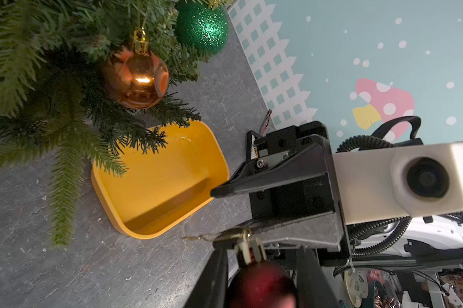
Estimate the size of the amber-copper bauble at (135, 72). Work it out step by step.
Real size ≈ 3.9 cm
Edges: (130, 108), (139, 53)
Size in pixels = √((139 − 130)² + (108 − 53)²) = 56 px
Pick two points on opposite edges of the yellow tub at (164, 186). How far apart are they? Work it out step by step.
Real size ≈ 26.2 cm
Edges: (105, 211), (220, 149)
Size in pixels = √((220 − 105)² + (211 − 149)²) = 131 px
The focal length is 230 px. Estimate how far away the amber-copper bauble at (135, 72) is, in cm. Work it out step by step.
Depth = focal length × real size / size in pixels = 230 × 3.9 / 56 = 16.0 cm
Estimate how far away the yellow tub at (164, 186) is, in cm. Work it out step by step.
Depth = focal length × real size / size in pixels = 230 × 26.2 / 131 = 46.0 cm
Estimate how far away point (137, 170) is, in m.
0.44
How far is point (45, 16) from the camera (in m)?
0.14
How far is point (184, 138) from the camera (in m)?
0.55
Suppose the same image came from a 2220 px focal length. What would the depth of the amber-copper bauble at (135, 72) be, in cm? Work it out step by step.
Depth = focal length × real size / size in pixels = 2220 × 3.9 / 56 = 154.6 cm
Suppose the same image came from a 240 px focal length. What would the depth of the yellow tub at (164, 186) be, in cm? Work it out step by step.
Depth = focal length × real size / size in pixels = 240 × 26.2 / 131 = 48.0 cm
